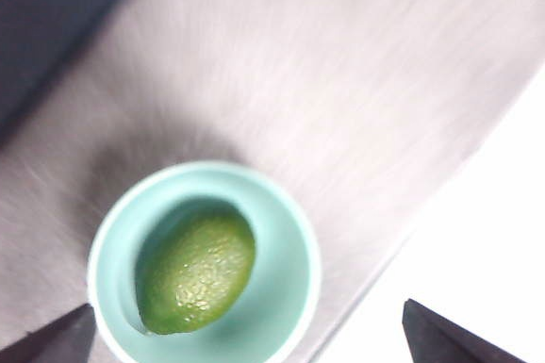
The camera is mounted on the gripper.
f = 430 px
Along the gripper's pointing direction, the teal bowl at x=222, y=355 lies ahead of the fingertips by 3.8 inches.
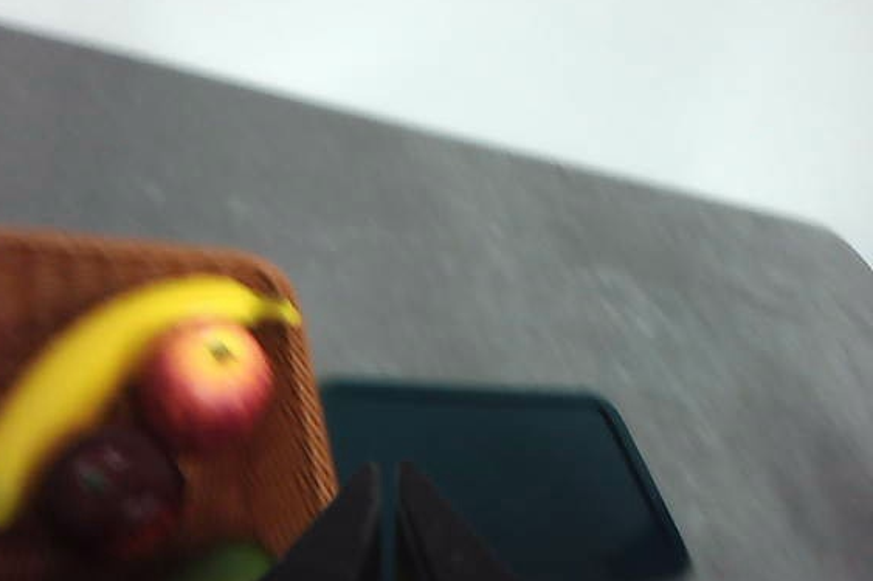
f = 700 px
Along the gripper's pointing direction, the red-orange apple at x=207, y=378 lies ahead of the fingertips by 8.9 inches.
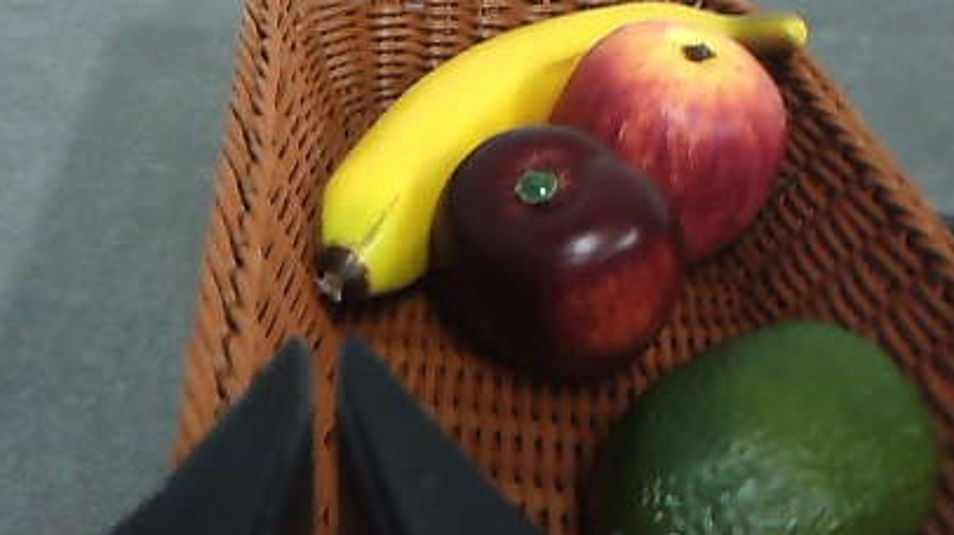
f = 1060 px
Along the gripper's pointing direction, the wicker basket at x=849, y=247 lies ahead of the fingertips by 6.7 inches.
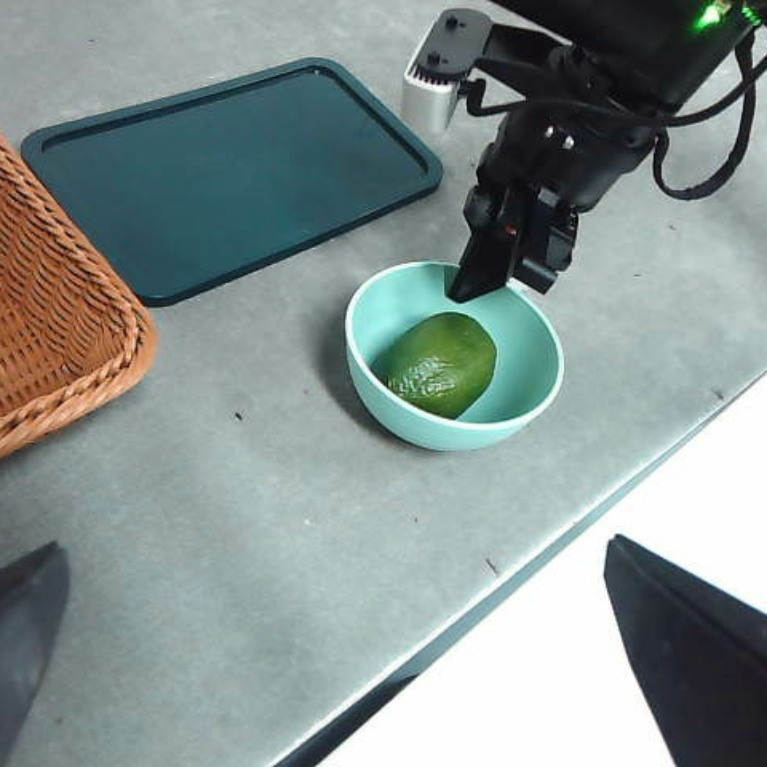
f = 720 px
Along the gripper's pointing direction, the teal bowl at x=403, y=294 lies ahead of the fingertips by 12.1 inches.
